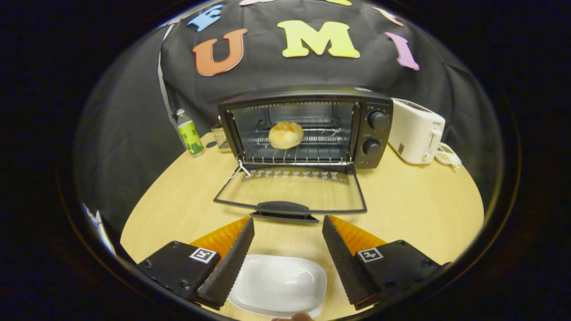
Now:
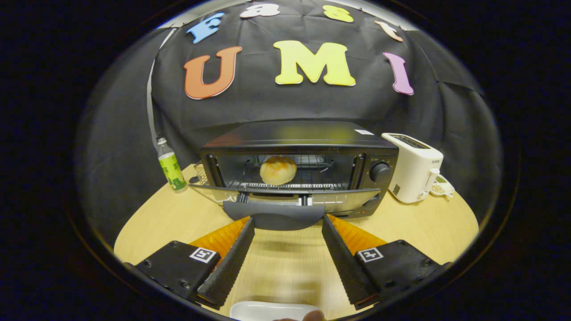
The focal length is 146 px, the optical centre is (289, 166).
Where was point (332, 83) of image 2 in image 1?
[337, 55]
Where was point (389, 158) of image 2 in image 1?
[385, 107]
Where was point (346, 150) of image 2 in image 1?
[343, 98]
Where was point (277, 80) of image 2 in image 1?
[284, 53]
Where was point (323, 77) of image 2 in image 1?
[328, 50]
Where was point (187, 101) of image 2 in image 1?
[199, 78]
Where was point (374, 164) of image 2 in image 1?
[371, 112]
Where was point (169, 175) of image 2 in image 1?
[187, 141]
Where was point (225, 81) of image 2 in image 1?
[234, 58]
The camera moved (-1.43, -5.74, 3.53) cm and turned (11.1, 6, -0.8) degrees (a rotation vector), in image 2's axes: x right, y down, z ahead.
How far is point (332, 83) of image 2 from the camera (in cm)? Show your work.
In image 1: (337, 55)
Lens distortion: too large to triangulate
Depth by eye: about 49.3 cm
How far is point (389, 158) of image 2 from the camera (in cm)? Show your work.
In image 1: (385, 107)
Lens distortion: too large to triangulate
Depth by eye: about 18.8 cm
